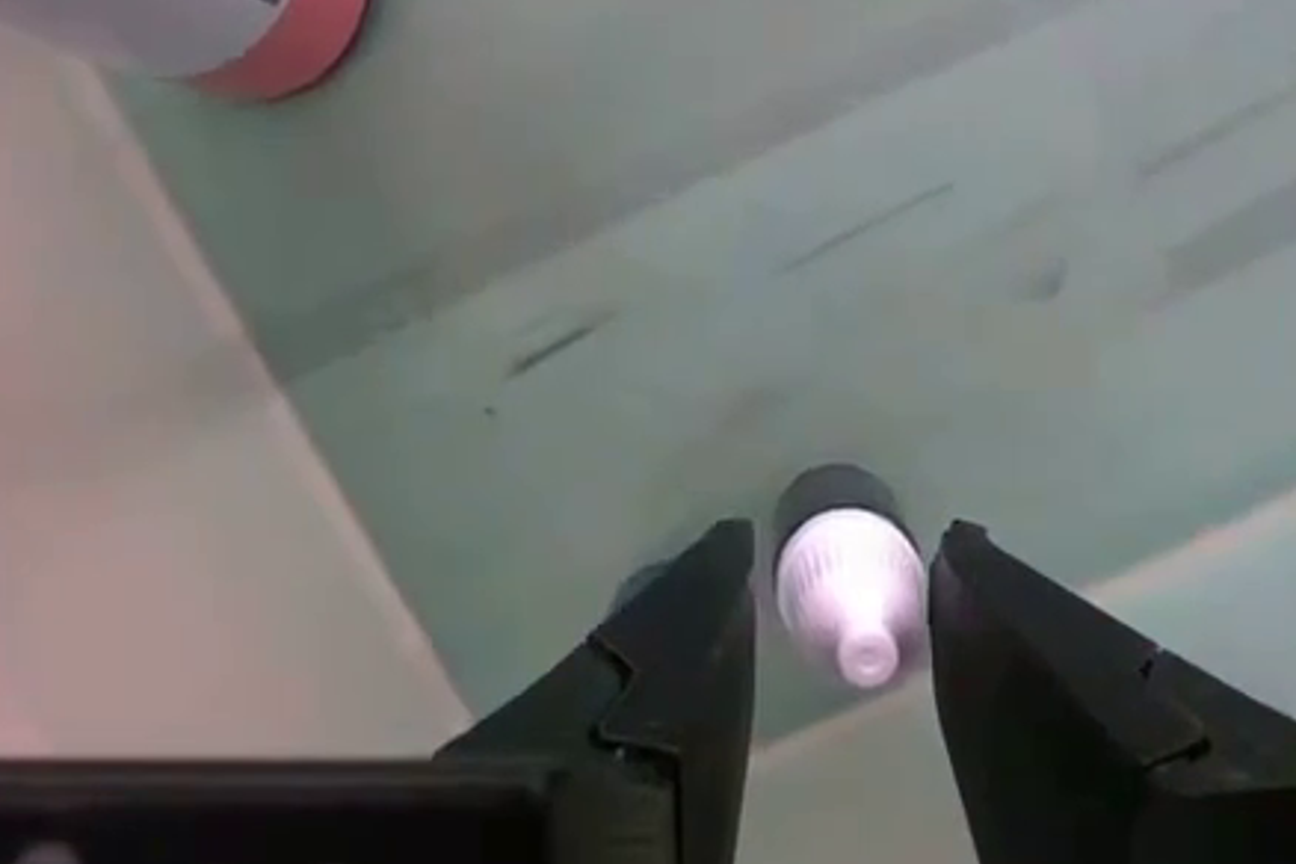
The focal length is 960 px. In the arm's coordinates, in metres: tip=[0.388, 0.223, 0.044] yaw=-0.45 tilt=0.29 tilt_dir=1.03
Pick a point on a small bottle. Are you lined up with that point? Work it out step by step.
Small bottle: pixel (853, 572)
Where the gripper would land: (859, 573)
Gap right in the image ≈ -0.002 m
Gap up in the image ≈ 0.001 m
Image right, in the arm's axes = (cos(yaw), sin(yaw)) = (cos(-0.45), sin(-0.45)) = (0.900, -0.435)
Image up, in the arm's axes = (-sin(yaw), cos(yaw)) = (0.435, 0.900)
Move = gap right × image right + gap up × image up = -0.002 × (0.900, -0.435) + 0.001 × (0.435, 0.900) = (-0.001, 0.002) m
New position = tip + move = (0.388, 0.223) + (-0.001, 0.002) = (0.387, 0.225) m
Distance to move = √((-0.001)² + 0.002²) = 0.002 m
Lined up (within 0.02 m)? 0.002 < 0.02, so yes
